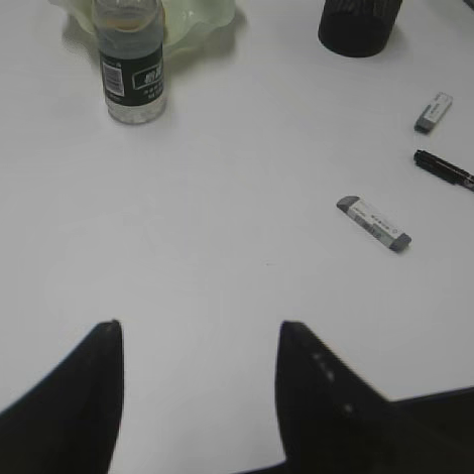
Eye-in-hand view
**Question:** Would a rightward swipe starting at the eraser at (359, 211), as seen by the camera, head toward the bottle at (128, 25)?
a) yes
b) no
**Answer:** b) no

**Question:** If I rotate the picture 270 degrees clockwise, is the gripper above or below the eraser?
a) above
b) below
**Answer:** b) below

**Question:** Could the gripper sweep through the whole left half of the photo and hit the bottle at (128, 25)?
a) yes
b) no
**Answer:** a) yes

